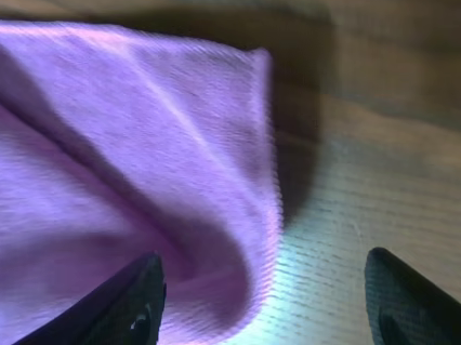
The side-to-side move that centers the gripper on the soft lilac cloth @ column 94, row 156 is 8.1 centimeters left.
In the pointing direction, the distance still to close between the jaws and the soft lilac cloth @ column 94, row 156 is 8.3 centimeters.
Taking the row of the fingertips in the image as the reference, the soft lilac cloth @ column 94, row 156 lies above it.
